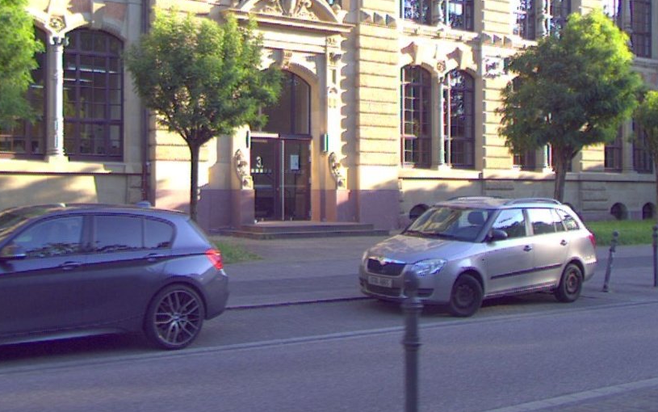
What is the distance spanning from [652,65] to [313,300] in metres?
30.7

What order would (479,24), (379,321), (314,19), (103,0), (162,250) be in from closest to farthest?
(162,250)
(379,321)
(103,0)
(314,19)
(479,24)

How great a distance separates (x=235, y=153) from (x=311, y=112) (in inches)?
132

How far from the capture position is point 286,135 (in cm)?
2515

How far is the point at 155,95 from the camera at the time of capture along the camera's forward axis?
647 inches

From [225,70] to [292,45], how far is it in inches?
377

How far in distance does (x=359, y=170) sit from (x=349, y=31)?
4363mm

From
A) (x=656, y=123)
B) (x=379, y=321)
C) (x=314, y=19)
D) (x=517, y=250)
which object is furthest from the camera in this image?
(x=656, y=123)

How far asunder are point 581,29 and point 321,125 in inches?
312

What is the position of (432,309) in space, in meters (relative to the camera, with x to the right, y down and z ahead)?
(1.31, 1.30, 10.72)

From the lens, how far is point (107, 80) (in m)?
25.8

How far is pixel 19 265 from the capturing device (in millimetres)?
7165

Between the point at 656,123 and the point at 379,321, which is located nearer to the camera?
the point at 379,321

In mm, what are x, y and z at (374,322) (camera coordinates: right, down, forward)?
(512, 1345, 9744)

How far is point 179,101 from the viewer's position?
1620 centimetres

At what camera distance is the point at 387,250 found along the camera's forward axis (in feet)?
36.2

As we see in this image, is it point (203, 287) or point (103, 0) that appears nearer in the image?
point (203, 287)

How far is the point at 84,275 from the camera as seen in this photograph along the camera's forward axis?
24.8 feet

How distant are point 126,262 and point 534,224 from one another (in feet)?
21.9

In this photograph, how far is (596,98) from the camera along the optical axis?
2230cm

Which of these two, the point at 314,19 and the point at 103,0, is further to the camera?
the point at 314,19

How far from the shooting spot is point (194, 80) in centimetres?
1566

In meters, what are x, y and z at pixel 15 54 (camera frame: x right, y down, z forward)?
(-5.75, -2.66, 13.94)
